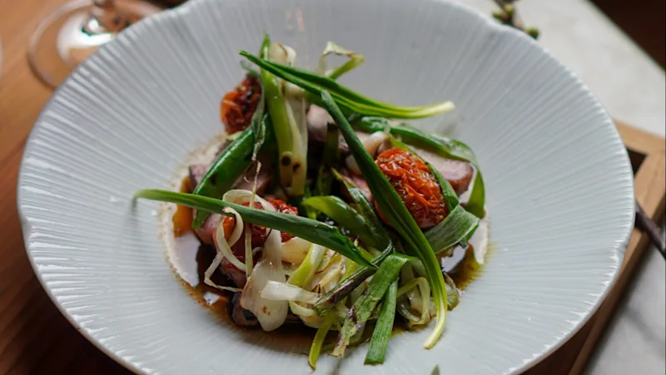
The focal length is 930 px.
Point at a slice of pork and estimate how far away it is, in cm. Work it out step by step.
Position in the image: (449, 169)
Endpoints: (413, 147), (469, 182)
Size in the image = sqrt((469 - 413)^2 + (182 - 147)^2) = 66 px
Physical size ≈ 2.9 cm
Depth = focal length * physical size / size in the image = 930 * 2.9 / 66 = 40.9 cm
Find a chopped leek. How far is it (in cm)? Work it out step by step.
Position in the image: (396, 216)
Endpoints: (326, 91), (444, 326)
Size in the image = sqrt((444 - 326)^2 + (326 - 91)^2) = 263 px
Physical size ≈ 10.4 cm
Depth = focal length * physical size / size in the image = 930 * 10.4 / 263 = 36.8 cm
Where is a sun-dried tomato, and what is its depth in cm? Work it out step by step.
Position in the image: (414, 186)
Endpoints: (388, 150), (439, 222)
Size in the image = sqrt((439 - 388)^2 + (222 - 150)^2) = 88 px
Physical size ≈ 3.6 cm
Depth = focal length * physical size / size in the image = 930 * 3.6 / 88 = 38.0 cm
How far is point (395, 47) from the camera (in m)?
0.457
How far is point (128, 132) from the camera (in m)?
0.412
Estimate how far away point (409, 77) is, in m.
0.455
